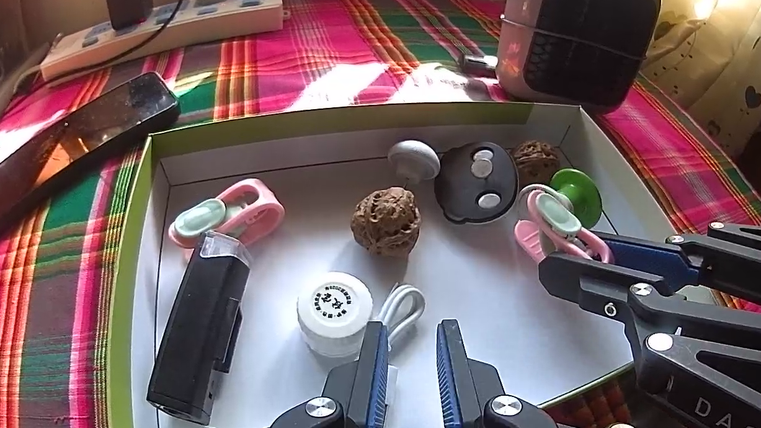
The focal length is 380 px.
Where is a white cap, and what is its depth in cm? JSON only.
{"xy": [335, 304], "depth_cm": 12.9}
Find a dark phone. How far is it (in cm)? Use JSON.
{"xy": [122, 116], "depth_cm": 18.5}
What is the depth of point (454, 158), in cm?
18.8
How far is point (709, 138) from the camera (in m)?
0.331
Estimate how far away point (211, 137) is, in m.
0.157
